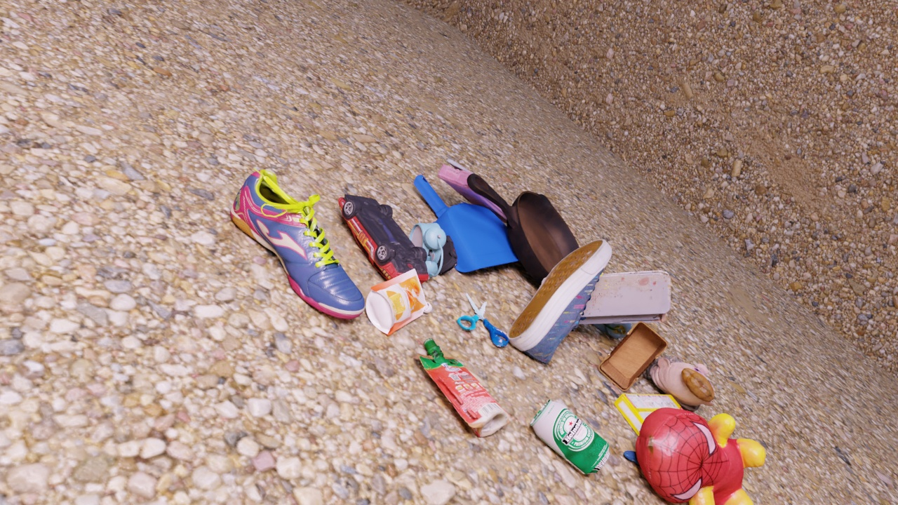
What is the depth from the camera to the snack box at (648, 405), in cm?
106.0
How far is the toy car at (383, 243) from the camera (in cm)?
99.7
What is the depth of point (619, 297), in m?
1.087
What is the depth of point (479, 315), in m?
1.012
